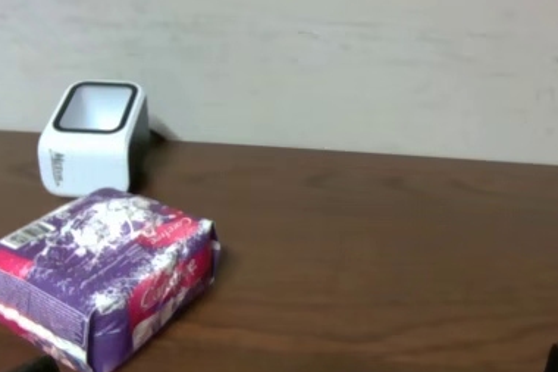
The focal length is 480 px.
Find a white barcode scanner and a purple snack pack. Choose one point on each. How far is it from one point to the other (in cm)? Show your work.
White barcode scanner: pixel (94, 137), depth ≈ 45.4 cm
Purple snack pack: pixel (84, 281), depth ≈ 28.2 cm
Difference across the image ≈ 13.3 cm
Depth difference = 45.4 - 28.2 = 17.2 cm
Total distance = √(difference across the image² + depth difference²) = √(13.3² + 17.2²) = 21.7 cm
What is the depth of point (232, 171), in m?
0.55
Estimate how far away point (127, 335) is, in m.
0.29
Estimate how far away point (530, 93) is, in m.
0.56
